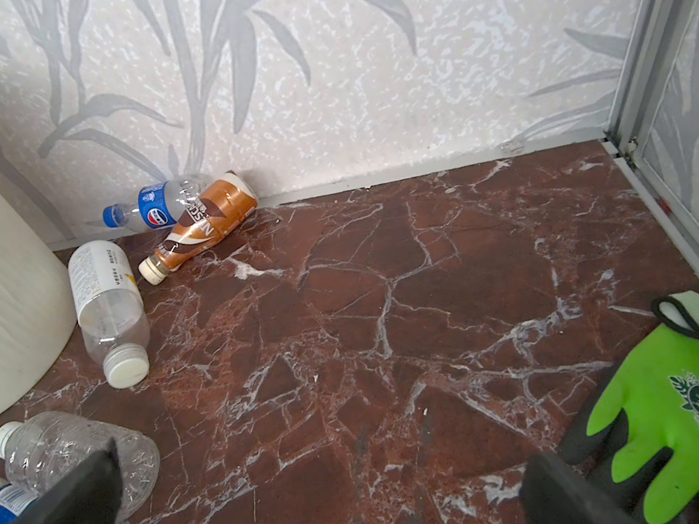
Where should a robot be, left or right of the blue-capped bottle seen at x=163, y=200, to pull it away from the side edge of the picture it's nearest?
right
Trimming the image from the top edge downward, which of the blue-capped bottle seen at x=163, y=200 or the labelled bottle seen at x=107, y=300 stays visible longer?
the labelled bottle
